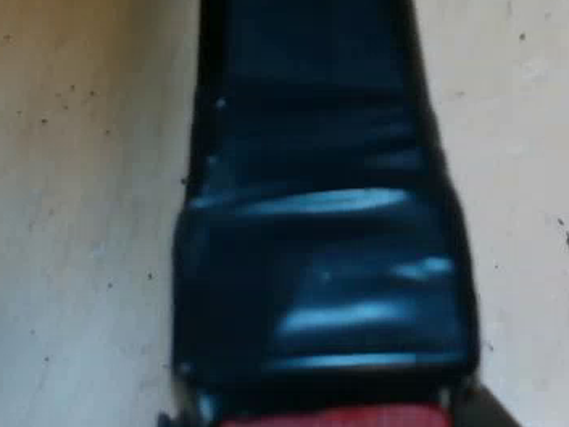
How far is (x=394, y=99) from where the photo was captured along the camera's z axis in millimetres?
106

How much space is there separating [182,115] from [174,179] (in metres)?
0.019

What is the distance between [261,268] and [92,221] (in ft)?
0.524

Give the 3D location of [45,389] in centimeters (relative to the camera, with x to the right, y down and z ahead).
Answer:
(-5.7, 4.2, 23.3)

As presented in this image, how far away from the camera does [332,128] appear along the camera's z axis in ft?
0.342

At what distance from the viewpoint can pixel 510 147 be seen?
0.839 ft

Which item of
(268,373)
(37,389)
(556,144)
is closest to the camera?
(268,373)

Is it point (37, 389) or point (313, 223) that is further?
point (37, 389)

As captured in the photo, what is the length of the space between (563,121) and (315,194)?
175 mm

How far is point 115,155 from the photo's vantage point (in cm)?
25.5

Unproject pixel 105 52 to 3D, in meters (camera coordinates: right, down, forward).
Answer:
(-0.048, -0.044, 0.267)

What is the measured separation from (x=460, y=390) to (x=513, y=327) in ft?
0.482

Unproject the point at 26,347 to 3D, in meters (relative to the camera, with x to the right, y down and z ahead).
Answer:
(-0.062, 0.032, 0.237)

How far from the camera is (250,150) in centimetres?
10.2

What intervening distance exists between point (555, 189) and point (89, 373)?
126 mm

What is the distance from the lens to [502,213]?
24.9 cm

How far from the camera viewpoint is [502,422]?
0.101m

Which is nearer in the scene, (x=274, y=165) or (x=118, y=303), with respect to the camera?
(x=274, y=165)

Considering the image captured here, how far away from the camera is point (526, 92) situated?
0.262m

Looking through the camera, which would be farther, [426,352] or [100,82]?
[100,82]

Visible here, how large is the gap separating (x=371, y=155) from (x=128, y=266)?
15.1 centimetres

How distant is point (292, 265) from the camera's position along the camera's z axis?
0.315 feet

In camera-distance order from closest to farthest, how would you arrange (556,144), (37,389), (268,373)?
1. (268,373)
2. (37,389)
3. (556,144)
